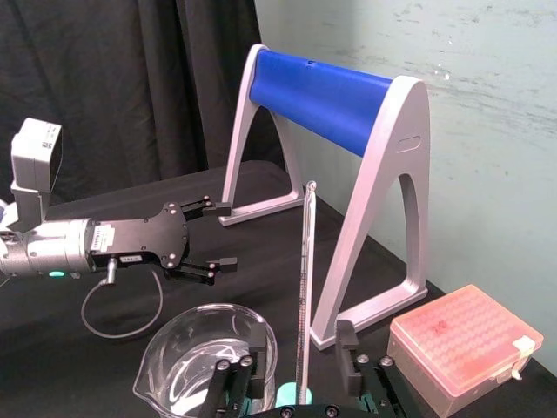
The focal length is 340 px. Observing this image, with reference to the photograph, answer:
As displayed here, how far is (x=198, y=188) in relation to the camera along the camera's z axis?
0.702 meters

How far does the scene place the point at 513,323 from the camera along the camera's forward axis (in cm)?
33.4

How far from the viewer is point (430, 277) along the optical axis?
83.1cm

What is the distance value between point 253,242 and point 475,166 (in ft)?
1.433

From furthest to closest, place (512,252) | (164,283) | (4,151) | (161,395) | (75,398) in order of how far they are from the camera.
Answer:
(4,151)
(512,252)
(164,283)
(75,398)
(161,395)

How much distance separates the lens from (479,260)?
687 millimetres

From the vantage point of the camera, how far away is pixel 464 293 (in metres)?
0.370

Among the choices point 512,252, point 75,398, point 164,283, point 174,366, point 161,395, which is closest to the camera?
point 161,395

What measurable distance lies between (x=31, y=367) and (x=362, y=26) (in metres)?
0.867

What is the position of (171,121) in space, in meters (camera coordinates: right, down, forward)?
(-0.322, -0.270, 0.991)

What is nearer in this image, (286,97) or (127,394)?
(127,394)

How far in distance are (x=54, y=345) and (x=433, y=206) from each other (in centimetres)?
71.7

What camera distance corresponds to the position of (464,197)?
2.221 feet

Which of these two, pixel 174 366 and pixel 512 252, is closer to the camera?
pixel 174 366

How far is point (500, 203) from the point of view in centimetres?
61.2

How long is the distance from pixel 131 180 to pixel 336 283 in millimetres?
1027

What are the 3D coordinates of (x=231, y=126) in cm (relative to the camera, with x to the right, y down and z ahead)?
(-13.2, -23.1, 90.2)

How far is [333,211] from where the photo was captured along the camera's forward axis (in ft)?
2.027

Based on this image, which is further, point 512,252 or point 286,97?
point 512,252

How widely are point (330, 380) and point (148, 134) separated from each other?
0.958 metres

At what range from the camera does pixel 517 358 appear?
0.309 meters

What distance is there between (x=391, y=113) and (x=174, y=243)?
246mm

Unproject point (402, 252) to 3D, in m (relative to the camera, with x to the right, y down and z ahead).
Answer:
(0.317, 0.101, 0.900)
